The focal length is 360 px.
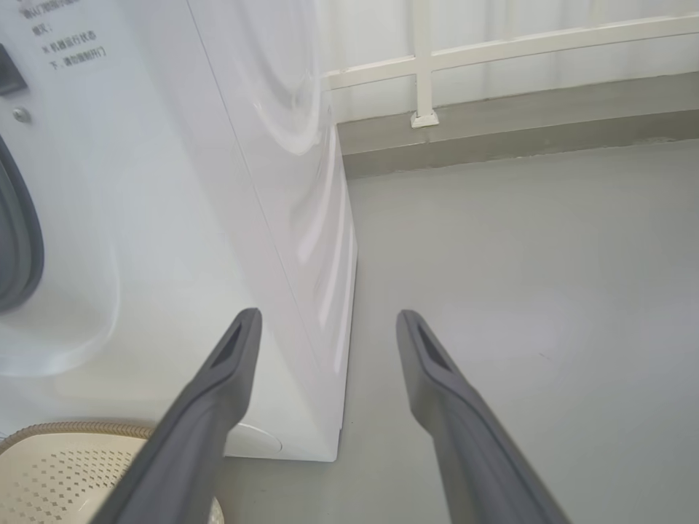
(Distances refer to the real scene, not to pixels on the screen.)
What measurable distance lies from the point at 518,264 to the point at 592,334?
182mm

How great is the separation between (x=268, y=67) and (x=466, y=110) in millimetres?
976

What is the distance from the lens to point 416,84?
3.504 feet

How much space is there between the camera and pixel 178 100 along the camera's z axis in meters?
0.17

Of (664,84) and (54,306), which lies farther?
(664,84)

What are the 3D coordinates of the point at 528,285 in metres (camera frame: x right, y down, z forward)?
(0.307, 0.042, 0.640)

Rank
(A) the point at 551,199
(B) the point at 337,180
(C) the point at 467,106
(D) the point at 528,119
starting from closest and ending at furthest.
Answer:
(B) the point at 337,180, (A) the point at 551,199, (D) the point at 528,119, (C) the point at 467,106

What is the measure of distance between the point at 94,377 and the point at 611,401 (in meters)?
0.60

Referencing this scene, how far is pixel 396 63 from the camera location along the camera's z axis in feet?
3.36

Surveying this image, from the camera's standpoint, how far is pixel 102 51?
150 mm

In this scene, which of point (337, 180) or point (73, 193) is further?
point (337, 180)

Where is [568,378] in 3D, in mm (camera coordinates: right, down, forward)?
(295, 157, 492)

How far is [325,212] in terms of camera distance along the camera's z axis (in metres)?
0.48

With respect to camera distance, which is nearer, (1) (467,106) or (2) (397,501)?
(2) (397,501)

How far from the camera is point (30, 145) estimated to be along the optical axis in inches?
7.78

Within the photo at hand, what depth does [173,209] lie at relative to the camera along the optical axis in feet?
0.65

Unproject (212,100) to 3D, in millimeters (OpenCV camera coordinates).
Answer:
(-76, -90, 199)

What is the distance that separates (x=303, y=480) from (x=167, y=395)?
214mm

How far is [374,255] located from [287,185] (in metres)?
0.47

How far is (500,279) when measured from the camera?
2.174 ft

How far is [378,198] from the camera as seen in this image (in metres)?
0.97

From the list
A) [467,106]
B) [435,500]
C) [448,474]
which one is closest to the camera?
[448,474]

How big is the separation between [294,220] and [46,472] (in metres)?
0.46
